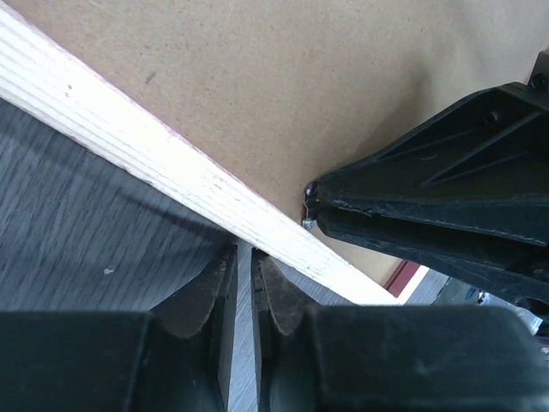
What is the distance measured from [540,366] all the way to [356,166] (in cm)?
12.3

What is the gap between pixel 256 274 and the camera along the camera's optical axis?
11.3cm

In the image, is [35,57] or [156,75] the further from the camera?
[156,75]

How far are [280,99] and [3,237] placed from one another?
96 mm

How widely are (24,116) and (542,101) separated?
0.161 meters

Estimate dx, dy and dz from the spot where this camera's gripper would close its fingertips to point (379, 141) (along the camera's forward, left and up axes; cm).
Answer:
(2.7, -6.2, 4.9)

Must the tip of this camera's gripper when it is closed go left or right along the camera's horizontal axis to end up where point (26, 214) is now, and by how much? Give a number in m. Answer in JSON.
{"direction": "left", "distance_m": 0.055}

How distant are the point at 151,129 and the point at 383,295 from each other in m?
0.169

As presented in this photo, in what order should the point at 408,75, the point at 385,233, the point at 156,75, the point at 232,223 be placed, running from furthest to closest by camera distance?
the point at 408,75 → the point at 385,233 → the point at 232,223 → the point at 156,75

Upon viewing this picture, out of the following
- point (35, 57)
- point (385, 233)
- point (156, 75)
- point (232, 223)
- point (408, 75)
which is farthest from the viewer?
point (408, 75)

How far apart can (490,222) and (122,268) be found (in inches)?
4.72

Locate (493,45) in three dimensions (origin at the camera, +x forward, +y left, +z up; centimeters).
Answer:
(20.2, -11.5, 8.4)

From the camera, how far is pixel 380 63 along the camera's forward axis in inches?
6.12

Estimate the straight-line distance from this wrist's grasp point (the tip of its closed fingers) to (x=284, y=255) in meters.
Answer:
0.017

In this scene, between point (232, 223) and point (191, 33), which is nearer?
point (191, 33)

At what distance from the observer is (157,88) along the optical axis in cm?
10.3

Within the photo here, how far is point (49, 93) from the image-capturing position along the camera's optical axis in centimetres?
8.0

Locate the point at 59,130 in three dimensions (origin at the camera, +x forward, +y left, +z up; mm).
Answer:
(85, 52, 18)

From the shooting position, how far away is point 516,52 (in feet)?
0.721

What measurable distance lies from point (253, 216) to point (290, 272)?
5.5 centimetres

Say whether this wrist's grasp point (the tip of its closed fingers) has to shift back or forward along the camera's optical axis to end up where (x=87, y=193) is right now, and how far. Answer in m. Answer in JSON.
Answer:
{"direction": "back", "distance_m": 0.045}

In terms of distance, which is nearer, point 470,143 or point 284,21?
point 284,21

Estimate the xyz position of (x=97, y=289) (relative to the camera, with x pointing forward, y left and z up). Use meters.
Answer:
(0.119, 0.059, -0.028)

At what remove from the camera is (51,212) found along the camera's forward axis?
100 millimetres

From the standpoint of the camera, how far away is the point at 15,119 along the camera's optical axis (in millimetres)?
86

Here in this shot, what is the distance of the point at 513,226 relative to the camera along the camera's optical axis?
117 mm

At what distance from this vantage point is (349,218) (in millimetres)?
151
